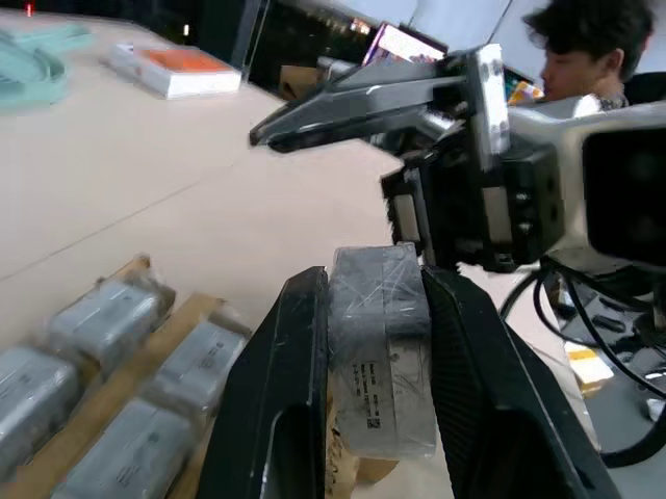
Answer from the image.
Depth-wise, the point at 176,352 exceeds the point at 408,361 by 95 millimeters.
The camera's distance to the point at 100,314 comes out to 180 millimeters.
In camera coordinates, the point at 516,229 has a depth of 130 millimeters.
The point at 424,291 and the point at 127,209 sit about 304 millimeters from each other.
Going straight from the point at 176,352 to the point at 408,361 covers 128 millimeters.
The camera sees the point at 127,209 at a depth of 326 millimeters.
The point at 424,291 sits 88 millimeters from the camera.
